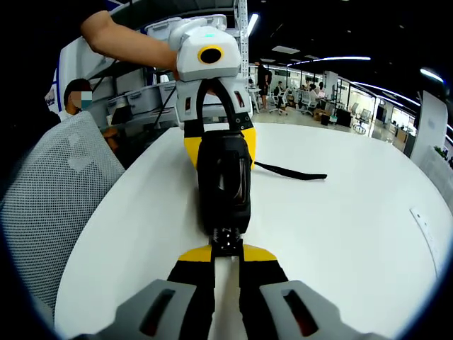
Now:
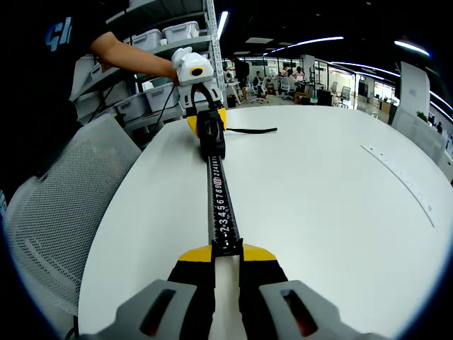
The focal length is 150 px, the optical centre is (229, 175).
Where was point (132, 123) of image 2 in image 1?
[140, 117]
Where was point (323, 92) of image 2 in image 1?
[343, 112]
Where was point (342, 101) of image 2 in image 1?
[361, 124]
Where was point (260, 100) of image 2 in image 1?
[279, 111]
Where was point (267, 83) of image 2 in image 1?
[288, 95]
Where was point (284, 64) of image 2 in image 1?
[307, 77]
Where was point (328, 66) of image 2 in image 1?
[350, 86]
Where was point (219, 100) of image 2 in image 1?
[245, 112]
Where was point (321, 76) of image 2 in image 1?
[342, 95]
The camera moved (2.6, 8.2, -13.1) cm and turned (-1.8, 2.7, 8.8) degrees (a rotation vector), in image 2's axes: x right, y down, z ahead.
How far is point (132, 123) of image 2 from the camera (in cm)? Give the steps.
In image 1: (140, 117)
Lens distortion: too large to triangulate
Depth by eye ≈ 103.2 cm
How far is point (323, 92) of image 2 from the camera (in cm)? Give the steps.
In image 1: (343, 112)
Lens distortion: too large to triangulate
Depth by eye ≈ 357.5 cm
